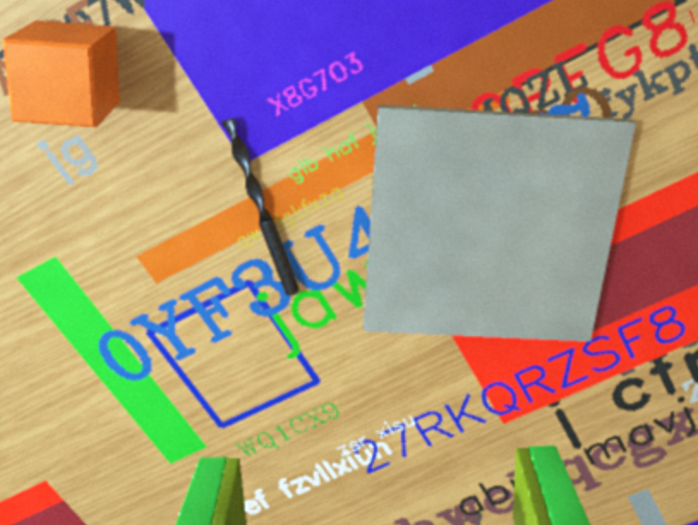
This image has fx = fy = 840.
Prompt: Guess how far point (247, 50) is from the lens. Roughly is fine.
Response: 34cm

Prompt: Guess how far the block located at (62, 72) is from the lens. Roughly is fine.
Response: 31cm

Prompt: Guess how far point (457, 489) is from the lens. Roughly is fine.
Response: 44cm

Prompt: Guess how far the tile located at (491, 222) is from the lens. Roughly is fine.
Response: 37cm

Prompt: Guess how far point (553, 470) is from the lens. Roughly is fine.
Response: 15cm

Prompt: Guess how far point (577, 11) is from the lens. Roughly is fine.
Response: 33cm

